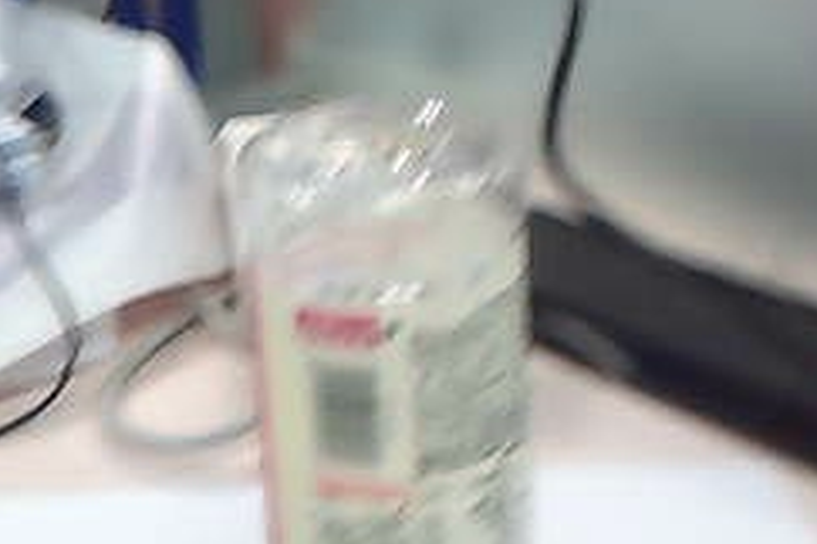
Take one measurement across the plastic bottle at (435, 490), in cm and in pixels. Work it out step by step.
Actual size ≈ 5.9 cm
Edges: (272, 505), (527, 482)
Apparent size = √((527 − 272)² + (505 − 482)²) = 256 px
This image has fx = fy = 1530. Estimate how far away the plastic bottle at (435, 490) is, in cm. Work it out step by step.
Distance = focal length × actual size / apparent size = 1530 × 5.9 / 256 = 35.3 cm
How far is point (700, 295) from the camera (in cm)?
65.8
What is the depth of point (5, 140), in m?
0.71
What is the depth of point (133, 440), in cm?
60.0
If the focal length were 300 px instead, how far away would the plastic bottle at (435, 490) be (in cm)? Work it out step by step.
Distance = focal length × actual size / apparent size = 300 × 5.9 / 256 = 6.9 cm
